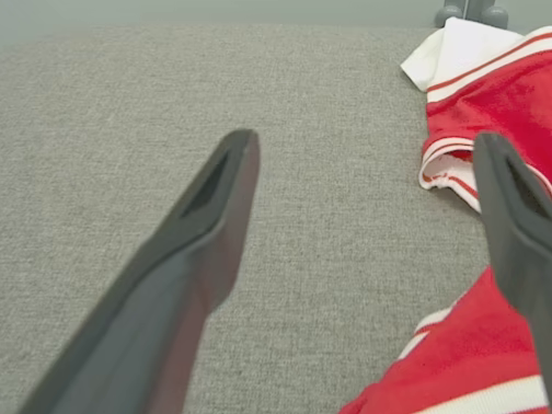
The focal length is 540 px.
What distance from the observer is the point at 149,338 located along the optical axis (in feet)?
0.24

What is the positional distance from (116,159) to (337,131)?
0.13 meters

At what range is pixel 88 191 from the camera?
30.9cm

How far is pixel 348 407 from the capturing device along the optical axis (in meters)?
0.21

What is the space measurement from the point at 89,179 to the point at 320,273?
14.6 centimetres

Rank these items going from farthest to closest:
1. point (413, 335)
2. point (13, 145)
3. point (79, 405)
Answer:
point (13, 145), point (413, 335), point (79, 405)

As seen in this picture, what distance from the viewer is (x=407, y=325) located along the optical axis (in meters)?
0.23

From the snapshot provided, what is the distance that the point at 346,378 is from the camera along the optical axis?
0.731ft

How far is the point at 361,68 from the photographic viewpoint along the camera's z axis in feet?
1.23

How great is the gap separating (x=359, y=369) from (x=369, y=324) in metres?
0.02

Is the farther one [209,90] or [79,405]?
[209,90]

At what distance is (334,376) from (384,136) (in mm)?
148

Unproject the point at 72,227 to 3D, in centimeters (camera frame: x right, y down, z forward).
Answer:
(-10.2, 0.9, 29.2)

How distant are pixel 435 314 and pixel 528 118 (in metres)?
0.12

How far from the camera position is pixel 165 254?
0.261 ft

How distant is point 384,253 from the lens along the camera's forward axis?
258mm

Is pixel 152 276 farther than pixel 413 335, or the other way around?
pixel 413 335

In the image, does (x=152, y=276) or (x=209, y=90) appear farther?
(x=209, y=90)

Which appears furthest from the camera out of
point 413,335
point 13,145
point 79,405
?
point 13,145

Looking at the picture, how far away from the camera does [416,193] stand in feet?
0.92

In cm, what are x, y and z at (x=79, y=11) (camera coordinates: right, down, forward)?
(-28.2, -28.2, 77.4)

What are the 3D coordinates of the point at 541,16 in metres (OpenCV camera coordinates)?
(0.390, -0.276, 0.710)

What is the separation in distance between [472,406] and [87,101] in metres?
0.30
